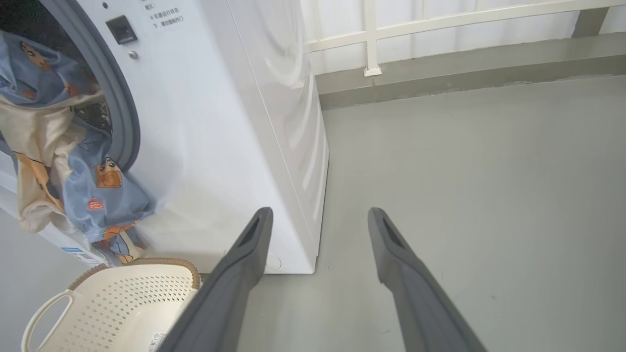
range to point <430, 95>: 85.8 centimetres
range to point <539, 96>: 71.8 centimetres
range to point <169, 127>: 27.5 centimetres
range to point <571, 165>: 51.6 centimetres
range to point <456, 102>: 79.1 centimetres
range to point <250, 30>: 25.7 centimetres
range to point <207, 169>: 29.5 centimetres
